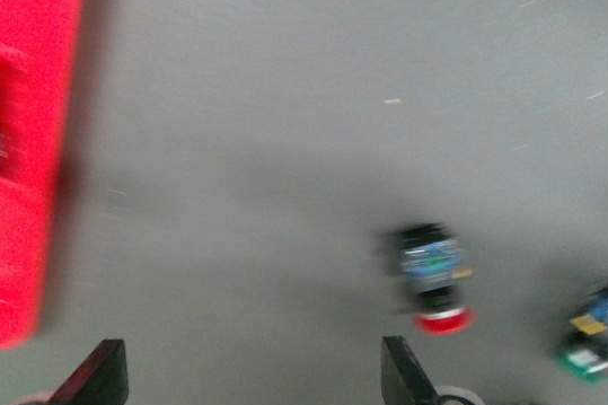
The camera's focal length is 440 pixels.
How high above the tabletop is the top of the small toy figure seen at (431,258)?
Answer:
Roughly 0.029m.
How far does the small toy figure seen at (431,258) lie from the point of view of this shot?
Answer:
Roughly 0.316m.
